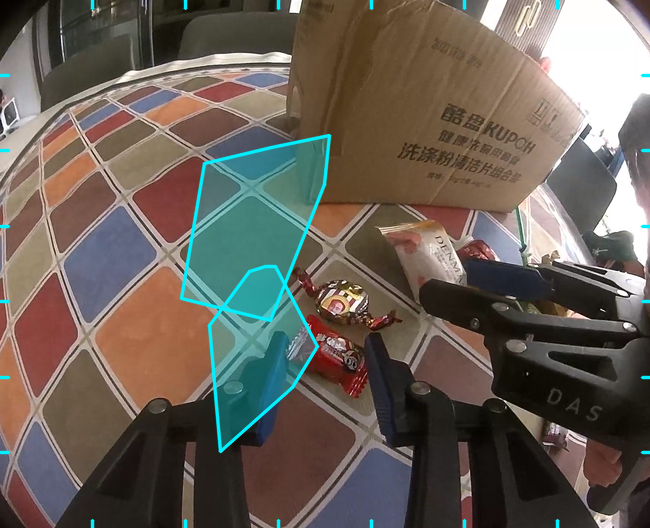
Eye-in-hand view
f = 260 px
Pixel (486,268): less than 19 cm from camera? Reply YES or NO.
YES
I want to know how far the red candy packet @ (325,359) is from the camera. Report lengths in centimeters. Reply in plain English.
Maybe 11.2 cm.
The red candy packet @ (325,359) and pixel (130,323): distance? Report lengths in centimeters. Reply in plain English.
Looks like 11.0 cm.
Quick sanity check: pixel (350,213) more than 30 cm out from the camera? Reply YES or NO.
NO
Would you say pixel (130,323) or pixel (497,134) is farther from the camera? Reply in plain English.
Pixel (497,134) is further.
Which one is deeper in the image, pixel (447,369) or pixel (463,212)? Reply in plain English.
Pixel (463,212), it's more distant.
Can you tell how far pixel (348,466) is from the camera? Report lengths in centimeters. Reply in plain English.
Close to 9.7 cm.
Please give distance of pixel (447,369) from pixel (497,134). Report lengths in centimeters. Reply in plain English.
They're about 15.8 cm apart.
